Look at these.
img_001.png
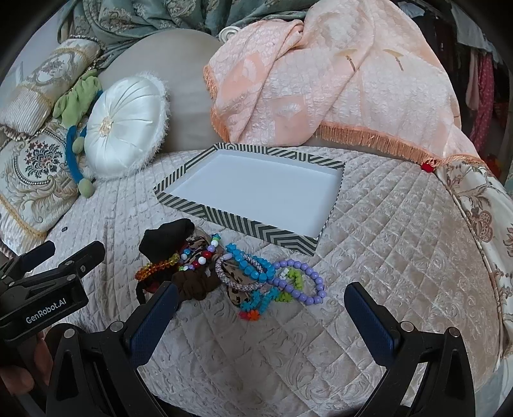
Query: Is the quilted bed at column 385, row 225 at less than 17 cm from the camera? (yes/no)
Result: No
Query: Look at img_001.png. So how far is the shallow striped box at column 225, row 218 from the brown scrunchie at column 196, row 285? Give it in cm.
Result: ~11.9 cm
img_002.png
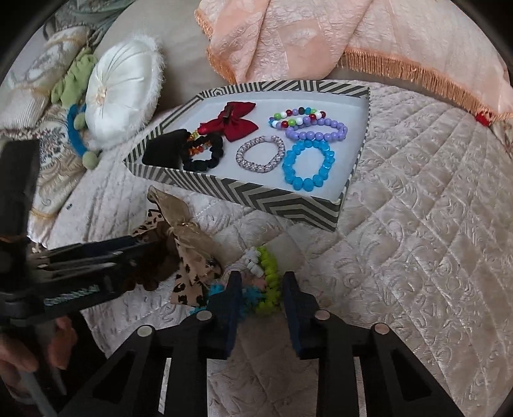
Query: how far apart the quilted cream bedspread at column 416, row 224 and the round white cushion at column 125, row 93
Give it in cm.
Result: ~63.7 cm
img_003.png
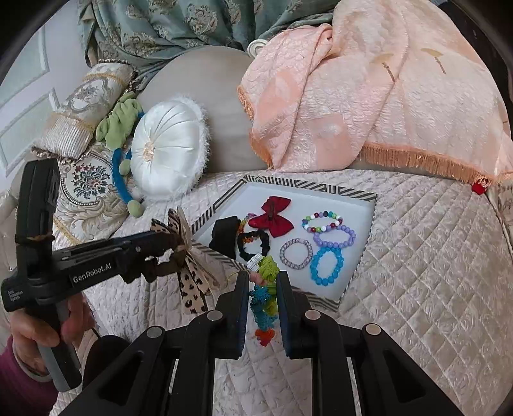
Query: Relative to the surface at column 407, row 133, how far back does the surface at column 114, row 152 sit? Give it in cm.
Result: ~33.1 cm
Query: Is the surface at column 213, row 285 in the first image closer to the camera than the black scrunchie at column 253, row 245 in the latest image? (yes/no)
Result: Yes
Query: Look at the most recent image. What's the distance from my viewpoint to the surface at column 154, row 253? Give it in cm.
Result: ~18.1 cm
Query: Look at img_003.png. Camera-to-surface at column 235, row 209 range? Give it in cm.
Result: ~46.5 cm
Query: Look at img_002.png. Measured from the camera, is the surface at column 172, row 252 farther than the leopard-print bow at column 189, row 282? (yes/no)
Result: Yes
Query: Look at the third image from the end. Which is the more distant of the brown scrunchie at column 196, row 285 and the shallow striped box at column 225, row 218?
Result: The shallow striped box
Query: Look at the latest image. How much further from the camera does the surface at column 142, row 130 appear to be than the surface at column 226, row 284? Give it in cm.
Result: ~25.2 cm
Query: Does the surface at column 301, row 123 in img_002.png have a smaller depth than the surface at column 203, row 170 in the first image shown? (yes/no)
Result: Yes
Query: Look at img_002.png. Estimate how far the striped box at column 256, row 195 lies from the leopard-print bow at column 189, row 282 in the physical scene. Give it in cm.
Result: ~8.0 cm
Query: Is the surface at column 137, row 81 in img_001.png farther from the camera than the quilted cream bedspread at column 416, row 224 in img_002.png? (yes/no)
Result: Yes
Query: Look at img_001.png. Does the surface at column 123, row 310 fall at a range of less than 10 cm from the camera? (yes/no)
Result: No
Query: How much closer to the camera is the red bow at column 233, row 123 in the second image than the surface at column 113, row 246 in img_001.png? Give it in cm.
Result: 6.0 cm
